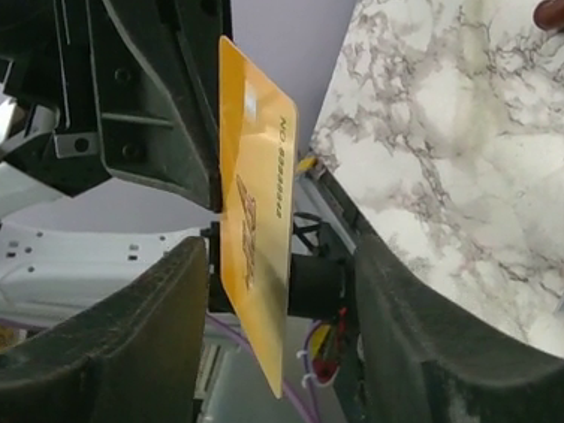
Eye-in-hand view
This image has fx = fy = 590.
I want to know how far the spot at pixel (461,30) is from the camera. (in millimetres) 480 mm
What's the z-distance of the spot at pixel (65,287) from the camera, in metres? 0.506 m
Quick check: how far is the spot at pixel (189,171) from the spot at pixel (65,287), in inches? 14.1 in
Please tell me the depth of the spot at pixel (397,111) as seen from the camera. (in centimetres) 56.9 cm
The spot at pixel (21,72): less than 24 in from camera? yes
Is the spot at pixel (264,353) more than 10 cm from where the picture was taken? yes
